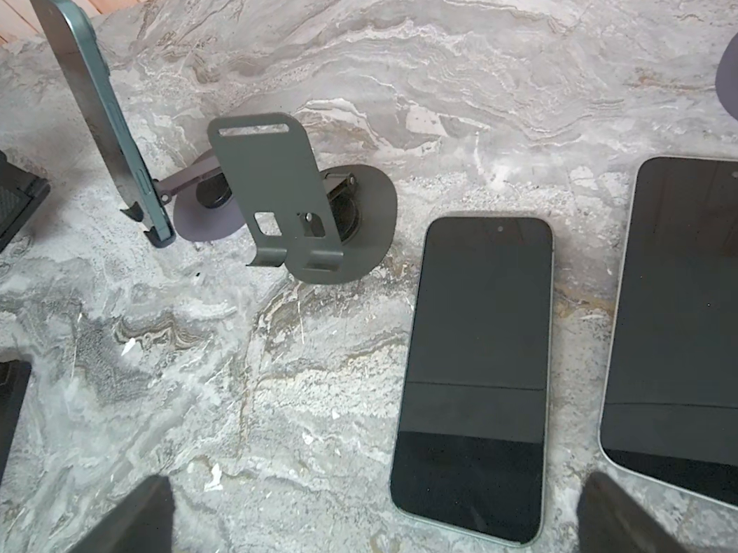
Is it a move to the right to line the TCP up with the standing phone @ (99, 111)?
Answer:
No
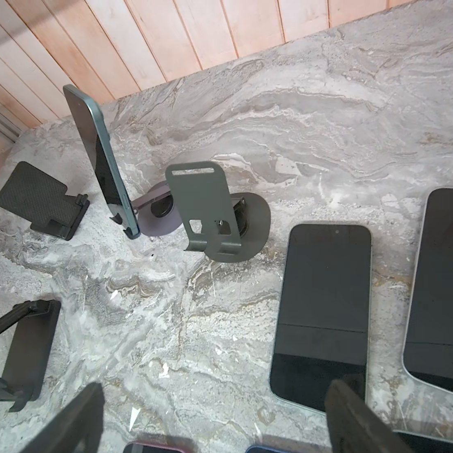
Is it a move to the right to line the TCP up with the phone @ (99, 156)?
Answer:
No
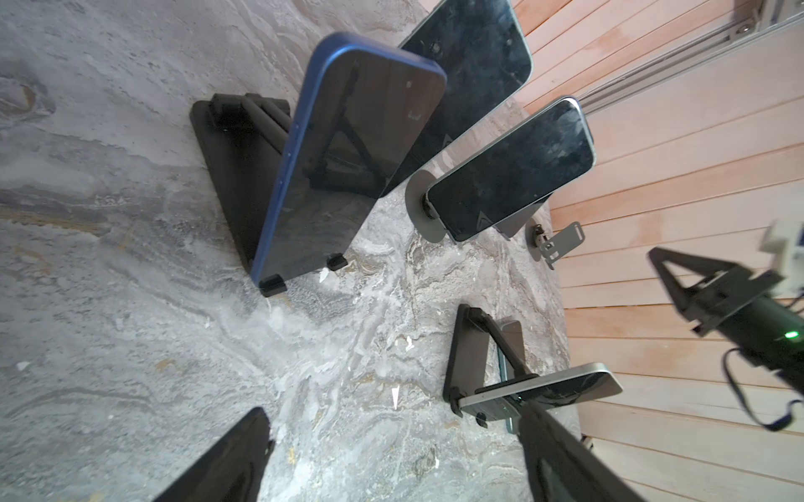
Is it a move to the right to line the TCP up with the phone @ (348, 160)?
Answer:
No
